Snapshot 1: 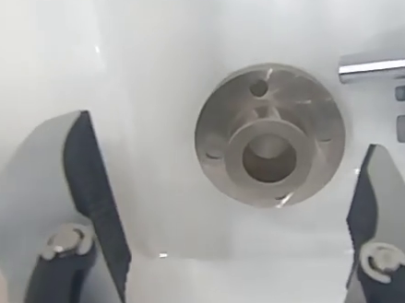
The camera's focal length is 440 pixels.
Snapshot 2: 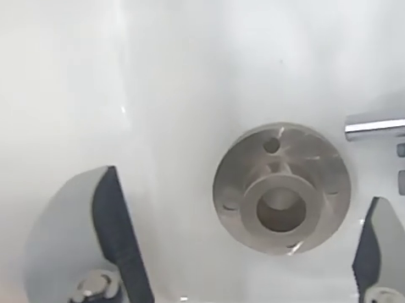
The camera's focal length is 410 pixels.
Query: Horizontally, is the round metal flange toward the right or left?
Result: right
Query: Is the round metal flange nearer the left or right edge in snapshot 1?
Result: right
